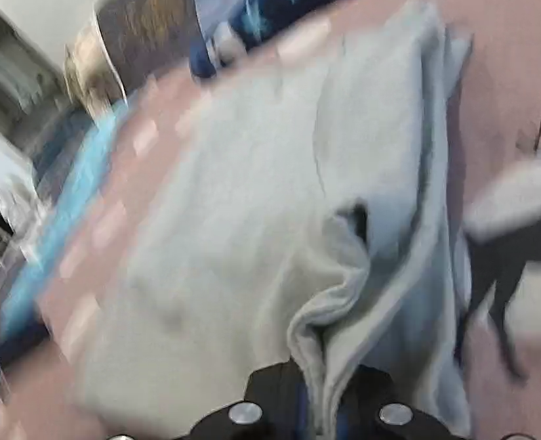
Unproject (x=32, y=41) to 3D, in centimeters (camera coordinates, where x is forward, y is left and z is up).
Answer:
(174.4, 131.5, 96.0)

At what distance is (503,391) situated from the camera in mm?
97

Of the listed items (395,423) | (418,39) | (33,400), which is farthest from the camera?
(33,400)

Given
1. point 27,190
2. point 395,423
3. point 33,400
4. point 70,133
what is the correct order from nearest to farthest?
point 395,423 < point 33,400 < point 70,133 < point 27,190

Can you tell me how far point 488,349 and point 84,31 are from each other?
75.09 inches

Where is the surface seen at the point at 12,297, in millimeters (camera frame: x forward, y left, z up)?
(727, 562, -159)

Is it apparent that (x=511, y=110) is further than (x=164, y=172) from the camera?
No

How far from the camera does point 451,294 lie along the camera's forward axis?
0.397 feet

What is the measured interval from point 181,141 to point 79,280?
0.217 metres

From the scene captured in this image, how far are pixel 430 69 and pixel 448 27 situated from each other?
0.256 feet

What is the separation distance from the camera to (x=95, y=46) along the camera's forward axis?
1.410m

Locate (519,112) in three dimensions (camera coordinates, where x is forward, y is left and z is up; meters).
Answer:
(0.149, -0.108, 0.049)

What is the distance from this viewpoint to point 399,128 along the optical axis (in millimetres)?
156

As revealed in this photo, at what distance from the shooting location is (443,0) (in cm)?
25.0

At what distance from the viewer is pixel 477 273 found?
12.8cm

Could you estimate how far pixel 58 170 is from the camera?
109.3cm

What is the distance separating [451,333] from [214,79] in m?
0.633

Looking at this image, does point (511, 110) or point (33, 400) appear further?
point (33, 400)

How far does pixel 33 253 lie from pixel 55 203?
6.32 inches

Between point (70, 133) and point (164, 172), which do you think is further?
point (70, 133)

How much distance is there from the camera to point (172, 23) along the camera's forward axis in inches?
48.25

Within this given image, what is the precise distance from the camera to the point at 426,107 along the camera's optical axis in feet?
0.548
